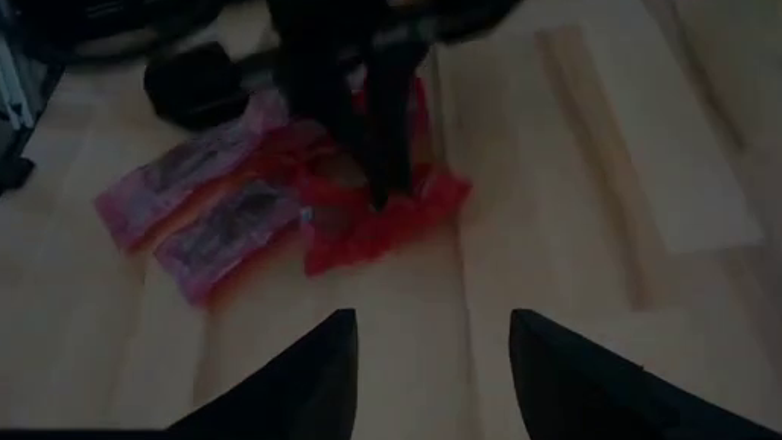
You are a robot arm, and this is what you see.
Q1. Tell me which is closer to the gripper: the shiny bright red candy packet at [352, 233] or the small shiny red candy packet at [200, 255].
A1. the shiny bright red candy packet

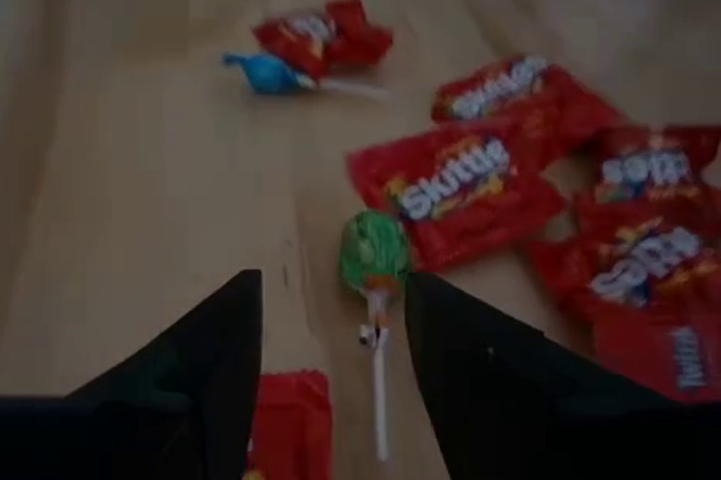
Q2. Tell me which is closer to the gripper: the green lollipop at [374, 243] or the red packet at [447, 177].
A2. the green lollipop

